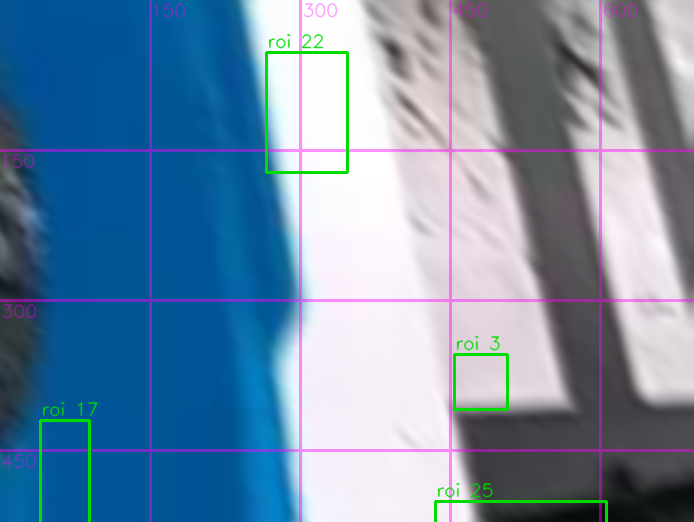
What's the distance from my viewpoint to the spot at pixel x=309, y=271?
15.5 inches
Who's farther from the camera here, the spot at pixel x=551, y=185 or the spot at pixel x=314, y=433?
the spot at pixel x=551, y=185
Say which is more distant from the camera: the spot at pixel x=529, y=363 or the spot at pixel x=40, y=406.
the spot at pixel x=529, y=363
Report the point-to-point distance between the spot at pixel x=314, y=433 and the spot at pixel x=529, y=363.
70.6 inches
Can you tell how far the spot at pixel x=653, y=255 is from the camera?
107.6 inches
